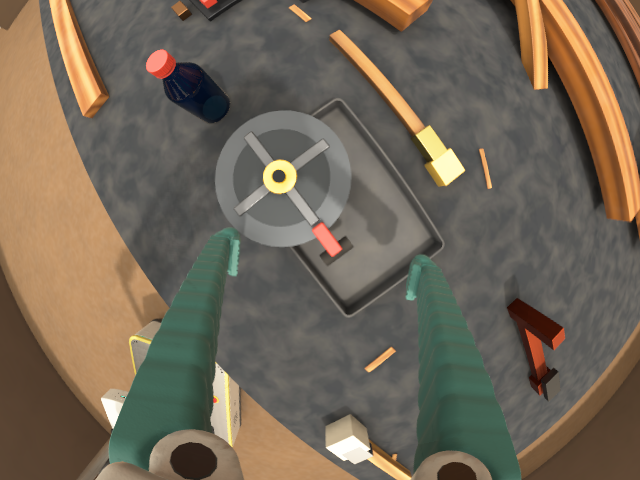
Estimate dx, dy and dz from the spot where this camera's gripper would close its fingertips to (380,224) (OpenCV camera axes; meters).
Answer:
(0.083, -0.047, 0.086)

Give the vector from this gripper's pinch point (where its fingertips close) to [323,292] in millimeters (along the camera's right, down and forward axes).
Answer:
(0, 56, 106)

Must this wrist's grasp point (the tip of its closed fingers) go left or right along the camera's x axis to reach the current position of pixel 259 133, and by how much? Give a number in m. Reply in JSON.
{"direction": "left", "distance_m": 0.080}

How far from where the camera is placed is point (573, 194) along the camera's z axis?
1.239 ft

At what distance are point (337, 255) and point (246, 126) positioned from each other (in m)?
0.20

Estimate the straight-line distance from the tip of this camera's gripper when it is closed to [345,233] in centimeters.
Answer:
10.0

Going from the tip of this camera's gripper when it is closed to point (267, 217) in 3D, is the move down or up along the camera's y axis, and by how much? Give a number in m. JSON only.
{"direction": "up", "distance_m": 0.052}

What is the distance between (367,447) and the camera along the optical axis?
39.1cm

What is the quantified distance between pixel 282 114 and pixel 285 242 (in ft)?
0.52

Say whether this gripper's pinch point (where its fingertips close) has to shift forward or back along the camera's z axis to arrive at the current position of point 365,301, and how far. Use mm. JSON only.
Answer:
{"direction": "forward", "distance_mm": 81}

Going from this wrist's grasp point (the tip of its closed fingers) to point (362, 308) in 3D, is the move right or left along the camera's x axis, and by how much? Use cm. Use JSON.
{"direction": "right", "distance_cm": 5.5}

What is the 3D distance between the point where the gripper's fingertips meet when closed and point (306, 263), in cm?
7.3

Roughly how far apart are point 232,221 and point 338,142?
0.16 metres

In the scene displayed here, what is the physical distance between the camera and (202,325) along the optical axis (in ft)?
0.32

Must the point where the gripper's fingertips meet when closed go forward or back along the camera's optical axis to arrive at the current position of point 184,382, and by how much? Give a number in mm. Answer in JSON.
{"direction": "back", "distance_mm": 240}

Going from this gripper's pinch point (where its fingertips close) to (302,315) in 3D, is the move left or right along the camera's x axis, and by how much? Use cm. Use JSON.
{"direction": "left", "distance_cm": 3.3}

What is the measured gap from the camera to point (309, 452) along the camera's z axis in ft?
4.55

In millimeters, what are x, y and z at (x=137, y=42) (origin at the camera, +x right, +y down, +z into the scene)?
(-357, -387, 344)

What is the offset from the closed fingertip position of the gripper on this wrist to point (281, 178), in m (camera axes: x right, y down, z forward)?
(-0.050, -0.095, 0.002)

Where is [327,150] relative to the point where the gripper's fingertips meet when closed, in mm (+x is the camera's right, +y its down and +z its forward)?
(4, -132, 11)
